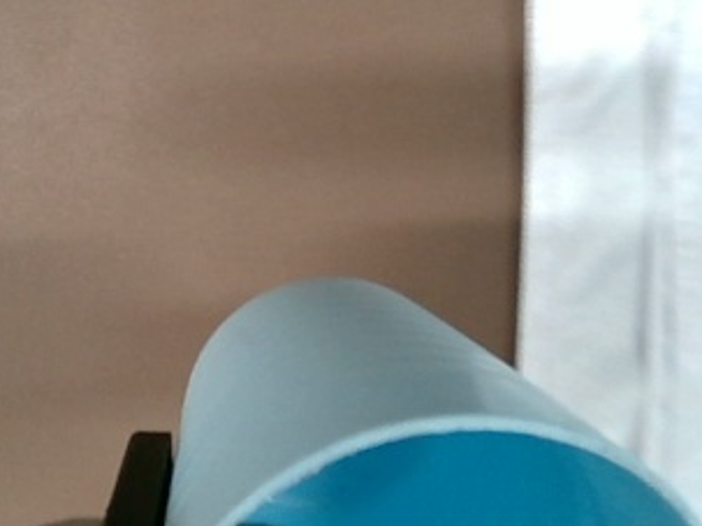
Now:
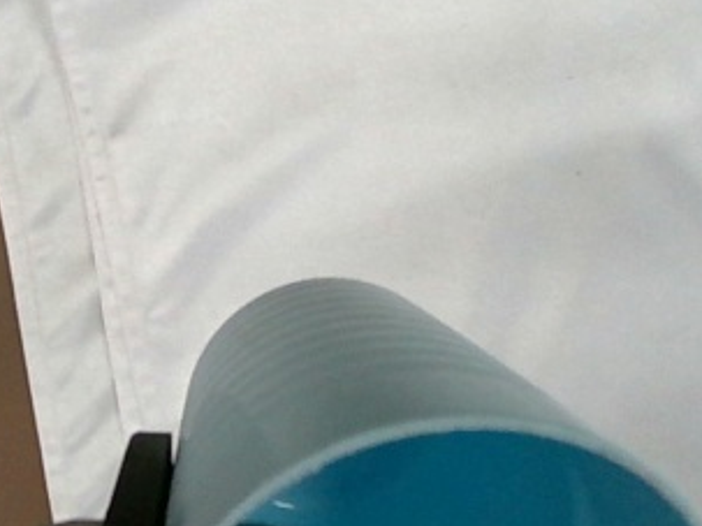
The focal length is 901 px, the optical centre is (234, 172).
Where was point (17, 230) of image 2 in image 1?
[542, 293]
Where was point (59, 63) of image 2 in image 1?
[661, 60]
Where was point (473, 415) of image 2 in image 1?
moved
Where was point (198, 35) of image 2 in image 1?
out of view
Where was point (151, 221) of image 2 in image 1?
out of view
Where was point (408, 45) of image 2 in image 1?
out of view
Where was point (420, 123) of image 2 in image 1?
out of view
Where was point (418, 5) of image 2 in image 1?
out of view
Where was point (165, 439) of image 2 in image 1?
on the gripper
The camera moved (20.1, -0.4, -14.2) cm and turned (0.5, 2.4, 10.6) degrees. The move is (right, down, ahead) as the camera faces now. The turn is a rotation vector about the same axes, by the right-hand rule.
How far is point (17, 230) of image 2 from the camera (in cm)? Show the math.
In image 1: (542, 293)
Lens distortion: small
With the camera's turn undone = (542, 293) rotated by (-0.5, -2.4, -10.6) degrees = (518, 245)
Parallax in x = 518 − 17 = 501 px
Pixels from centre = 518 − 234 = 284 px
Depth = (focal length × move right − pixels from centre × move ahead) / parallax = (901 × 20.1 − 284 × (-14.2)) / 501 = (18110.1 − (-4032.8)) / 501 = 22142.9 / 501 = 44.2 cm
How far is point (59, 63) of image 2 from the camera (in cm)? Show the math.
In image 1: (661, 60)
Lens distortion: small
With the camera's turn undone = (661, 60) rotated by (-0.5, -2.4, -10.6) degrees = (589, -2)
Parallax in x = 589 − 59 = 530 px
Pixels from centre = 589 − 234 = 355 px
Depth = (focal length × move right − pixels from centre × move ahead) / parallax = (901 × 20.1 − 355 × (-14.2)) / 530 = (18110.1 − (-5041)) / 530 = 23151.1 / 530 = 43.7 cm
